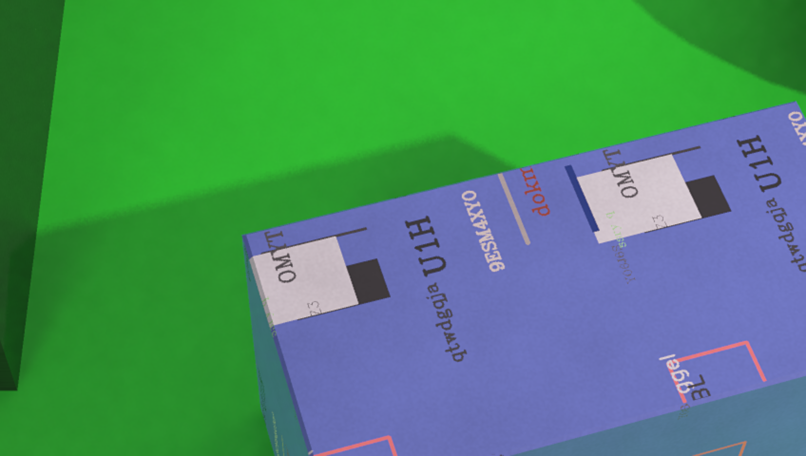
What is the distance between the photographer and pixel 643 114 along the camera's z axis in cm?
48.4

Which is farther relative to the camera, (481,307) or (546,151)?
(546,151)

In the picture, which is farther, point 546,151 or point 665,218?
point 546,151

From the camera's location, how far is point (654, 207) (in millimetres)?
375

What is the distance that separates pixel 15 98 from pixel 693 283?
171 mm

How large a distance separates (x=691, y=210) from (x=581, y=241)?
0.025 m

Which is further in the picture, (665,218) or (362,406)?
(665,218)

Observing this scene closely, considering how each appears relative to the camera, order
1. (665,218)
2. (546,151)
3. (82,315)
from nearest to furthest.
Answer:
(665,218) < (82,315) < (546,151)

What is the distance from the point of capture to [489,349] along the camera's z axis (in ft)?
1.167

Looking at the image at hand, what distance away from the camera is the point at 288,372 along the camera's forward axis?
35.2 cm

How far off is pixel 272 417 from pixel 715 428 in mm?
101

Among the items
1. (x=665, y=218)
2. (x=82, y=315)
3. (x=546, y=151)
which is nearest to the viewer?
(x=665, y=218)

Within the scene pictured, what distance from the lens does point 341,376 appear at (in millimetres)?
352

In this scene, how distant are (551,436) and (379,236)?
0.056 metres

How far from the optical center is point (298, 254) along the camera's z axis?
367 millimetres

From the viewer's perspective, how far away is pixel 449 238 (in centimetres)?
37.0

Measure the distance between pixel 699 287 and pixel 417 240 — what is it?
57 mm

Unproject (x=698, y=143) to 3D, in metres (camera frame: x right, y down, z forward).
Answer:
(0.062, -0.018, 0.384)

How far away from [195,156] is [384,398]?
0.144 meters

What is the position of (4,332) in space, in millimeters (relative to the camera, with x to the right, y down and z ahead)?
(-92, 24, 420)

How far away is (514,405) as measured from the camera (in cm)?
34.9

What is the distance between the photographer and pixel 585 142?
47.9 centimetres

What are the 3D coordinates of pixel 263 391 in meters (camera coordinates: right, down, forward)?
(-0.032, 0.037, 0.412)
